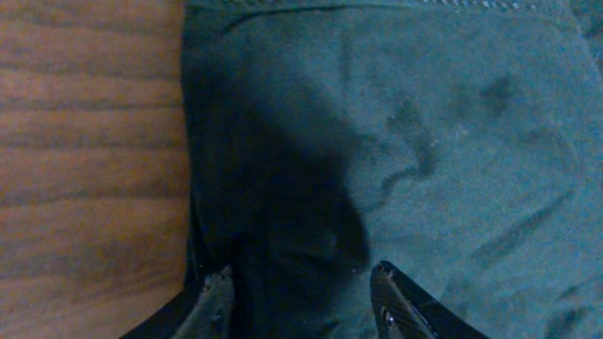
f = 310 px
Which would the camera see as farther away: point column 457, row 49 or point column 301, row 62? point column 457, row 49
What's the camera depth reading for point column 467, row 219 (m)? 0.135 m
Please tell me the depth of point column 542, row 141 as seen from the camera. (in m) 0.159 m
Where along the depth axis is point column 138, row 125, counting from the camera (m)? 0.088 m
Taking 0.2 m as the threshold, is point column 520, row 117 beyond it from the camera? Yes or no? no
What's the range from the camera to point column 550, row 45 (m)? 0.168 m
